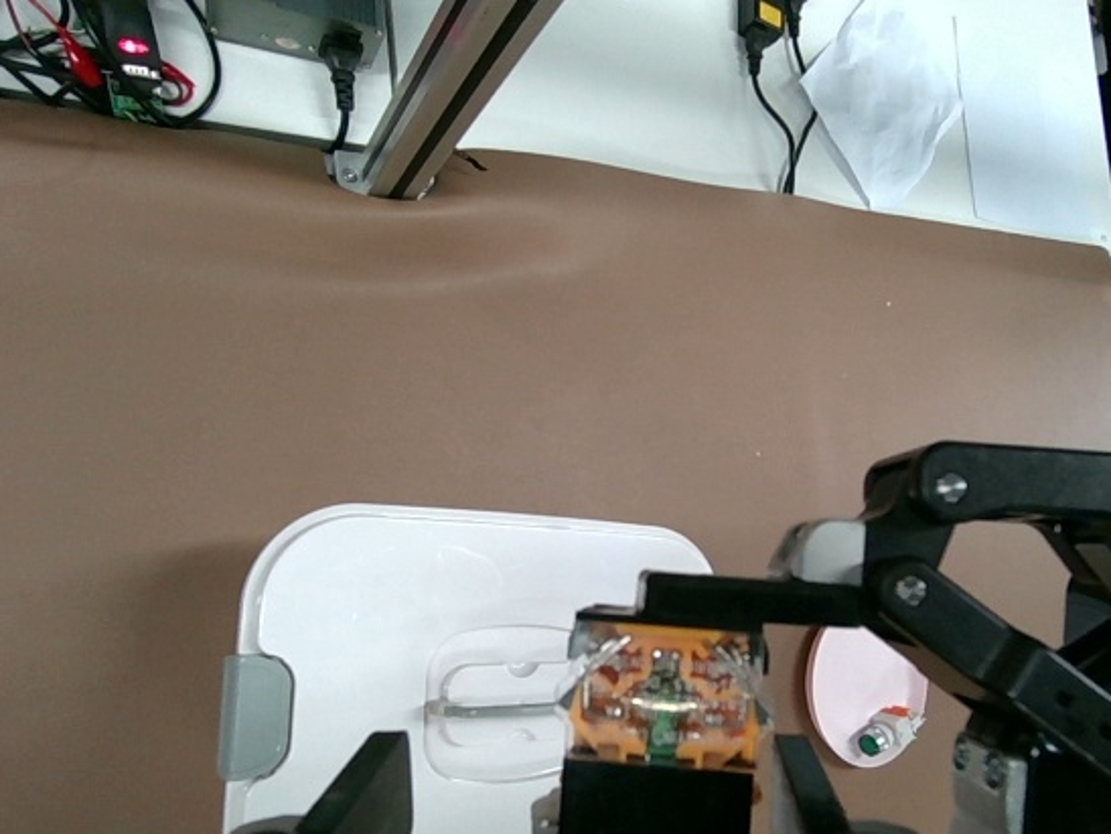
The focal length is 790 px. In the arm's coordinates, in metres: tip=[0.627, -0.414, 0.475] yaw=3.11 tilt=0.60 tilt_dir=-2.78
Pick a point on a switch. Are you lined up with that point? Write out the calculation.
Switch: pixel (663, 701)
Spot straight below the gripper: (589, 791)
Error right in the picture ~ 0.003 m
Error up in the picture ~ 0.021 m
Picture right, in the arm's axes = (cos(yaw), sin(yaw)) = (cos(3.11), sin(3.11)) = (-1.000, 0.032)
Picture up, in the arm's axes = (-sin(yaw), cos(yaw)) = (-0.032, -1.000)
Move = error right * picture right + error up * picture up = 0.003 * (-1.000, 0.032) + 0.021 * (-0.032, -1.000) = (-0.004, -0.021) m
Target = tip + move = (0.627, -0.414) + (-0.004, -0.021) = (0.623, -0.435) m
Length of the move = sqrt((-0.004)**2 + (-0.021)**2) = 0.021 m
Lined up (within 0.02 m)? 0.021 >= 0.02, so no
